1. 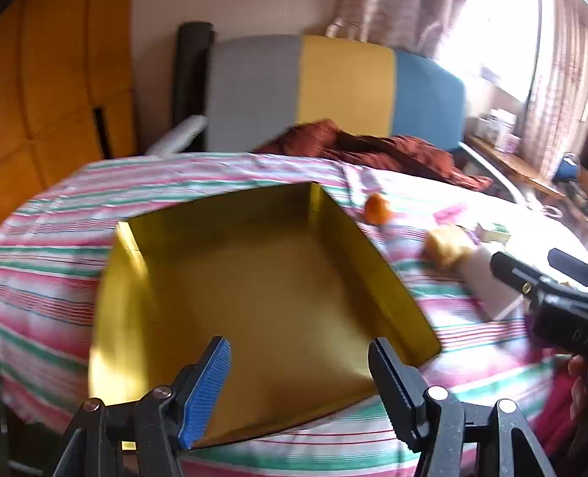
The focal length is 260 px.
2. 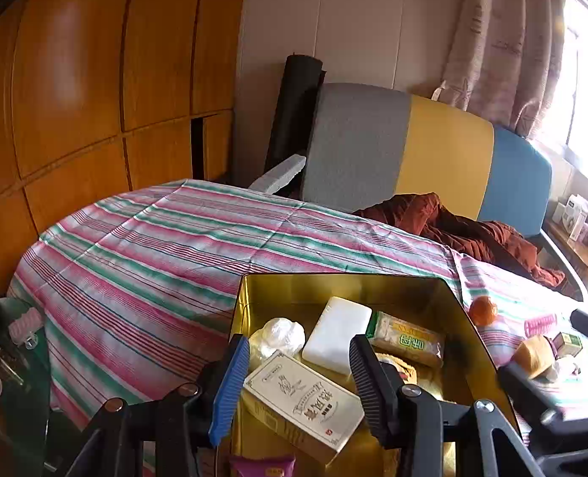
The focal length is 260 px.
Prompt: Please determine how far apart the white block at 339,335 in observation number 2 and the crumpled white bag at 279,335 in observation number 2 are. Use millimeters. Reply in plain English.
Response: The direct distance between the white block at 339,335 in observation number 2 and the crumpled white bag at 279,335 in observation number 2 works out to 71 millimeters.

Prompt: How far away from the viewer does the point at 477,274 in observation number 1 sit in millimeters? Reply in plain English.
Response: The z-distance from the camera to the point at 477,274 in observation number 1 is 275 millimeters.

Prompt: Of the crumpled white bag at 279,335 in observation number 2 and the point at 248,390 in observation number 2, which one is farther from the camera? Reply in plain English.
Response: Of the two, the point at 248,390 in observation number 2 and the crumpled white bag at 279,335 in observation number 2, the farther is the crumpled white bag at 279,335 in observation number 2.

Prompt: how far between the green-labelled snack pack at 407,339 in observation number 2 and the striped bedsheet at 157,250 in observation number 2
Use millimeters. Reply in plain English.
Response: Going straight from the green-labelled snack pack at 407,339 in observation number 2 to the striped bedsheet at 157,250 in observation number 2 covers 417 millimeters.

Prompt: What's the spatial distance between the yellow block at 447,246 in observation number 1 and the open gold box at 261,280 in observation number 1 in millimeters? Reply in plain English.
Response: The segment joining the yellow block at 447,246 in observation number 1 and the open gold box at 261,280 in observation number 1 has a length of 238 millimeters.

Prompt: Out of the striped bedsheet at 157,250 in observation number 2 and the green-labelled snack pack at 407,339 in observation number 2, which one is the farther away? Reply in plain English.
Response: Of the striped bedsheet at 157,250 in observation number 2 and the green-labelled snack pack at 407,339 in observation number 2, the one farther from the camera is the striped bedsheet.

